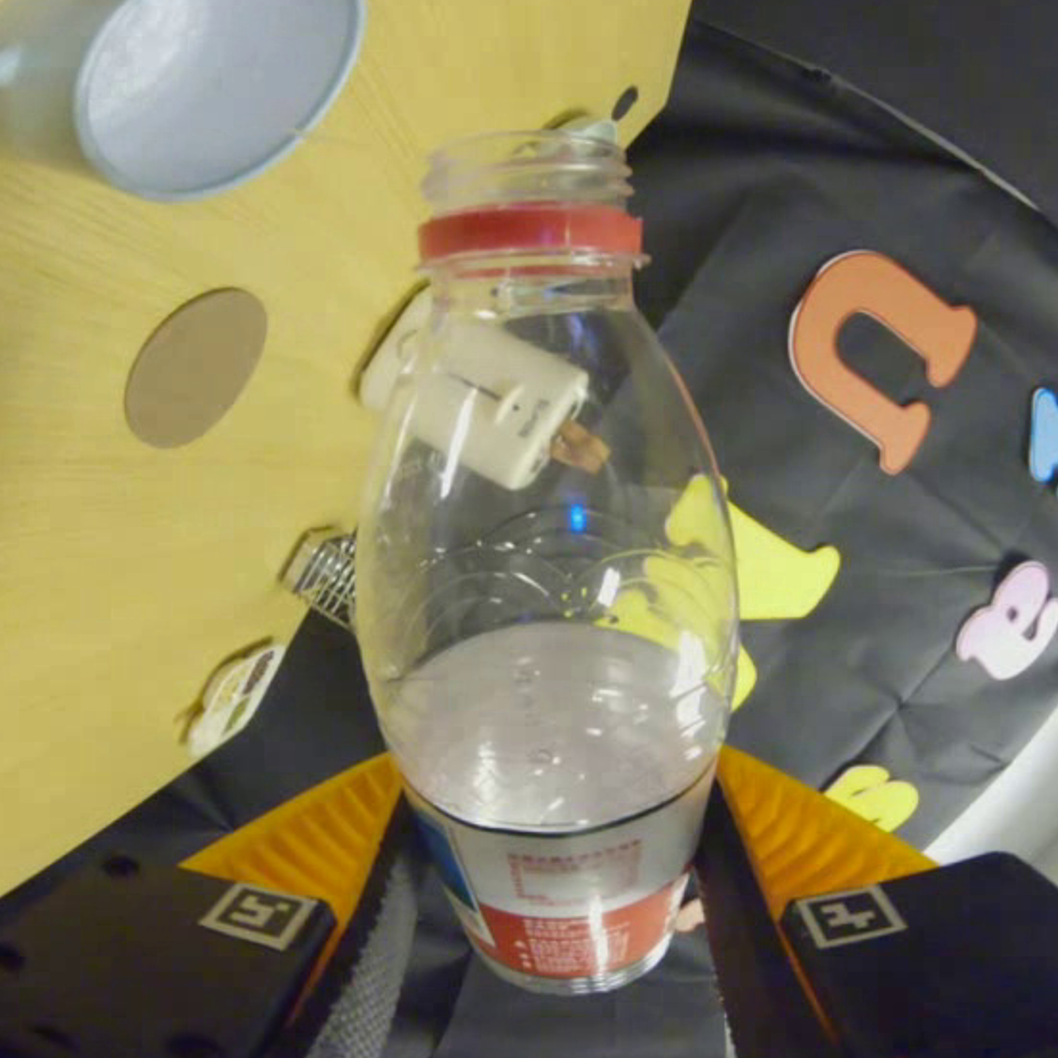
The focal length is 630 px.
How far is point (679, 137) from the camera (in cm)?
82.1
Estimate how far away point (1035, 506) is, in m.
0.965
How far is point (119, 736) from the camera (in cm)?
48.6
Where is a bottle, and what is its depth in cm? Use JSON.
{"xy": [545, 551], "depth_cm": 8.6}
